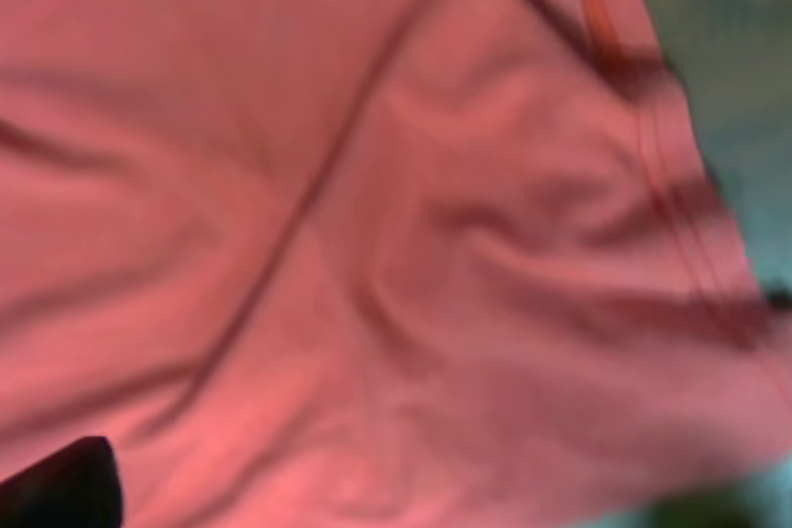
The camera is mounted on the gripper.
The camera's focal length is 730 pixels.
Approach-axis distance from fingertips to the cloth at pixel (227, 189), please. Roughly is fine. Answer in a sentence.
In the pointing direction, the distance still to close between the jaws and the cloth at pixel (227, 189) is 8 inches.

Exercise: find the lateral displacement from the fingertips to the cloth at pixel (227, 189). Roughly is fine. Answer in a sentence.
Measured left/right from the fingertips, the cloth at pixel (227, 189) sits 4 inches left.

